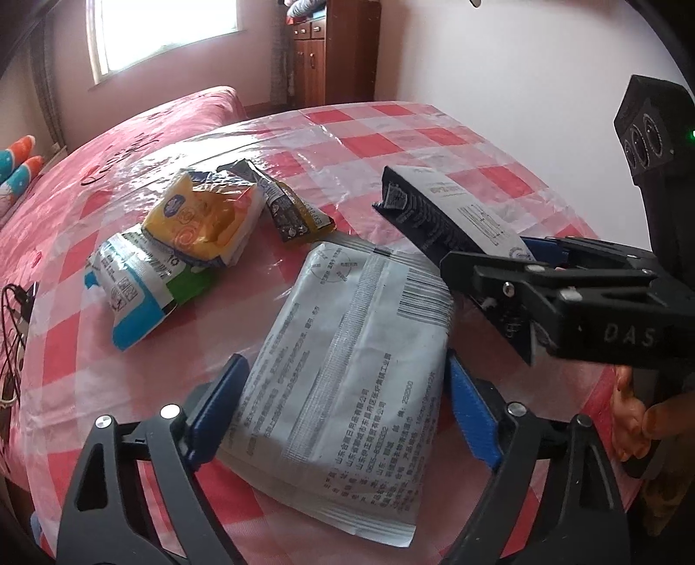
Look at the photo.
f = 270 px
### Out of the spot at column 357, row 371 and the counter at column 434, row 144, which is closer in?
the spot at column 357, row 371

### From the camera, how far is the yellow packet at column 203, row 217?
approx. 5.4 inches

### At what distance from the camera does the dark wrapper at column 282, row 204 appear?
approx. 6.1 inches

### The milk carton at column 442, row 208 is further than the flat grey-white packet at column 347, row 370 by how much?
approx. 1.0 inches

